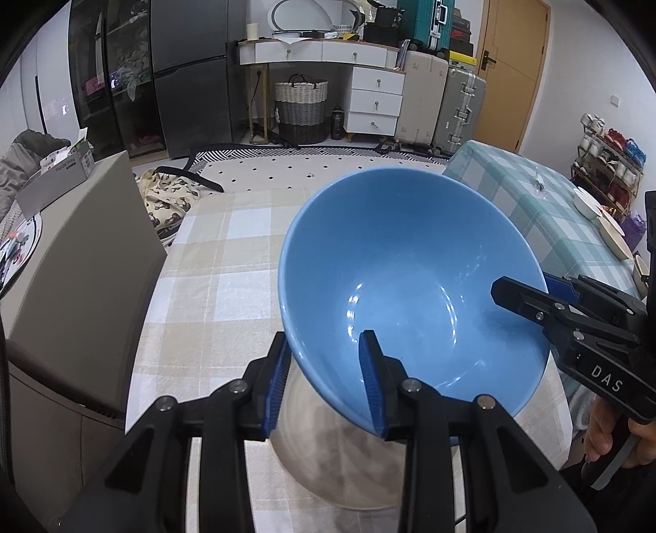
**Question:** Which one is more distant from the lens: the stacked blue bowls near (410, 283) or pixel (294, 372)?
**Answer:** pixel (294, 372)

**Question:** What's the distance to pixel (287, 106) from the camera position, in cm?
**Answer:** 132.8

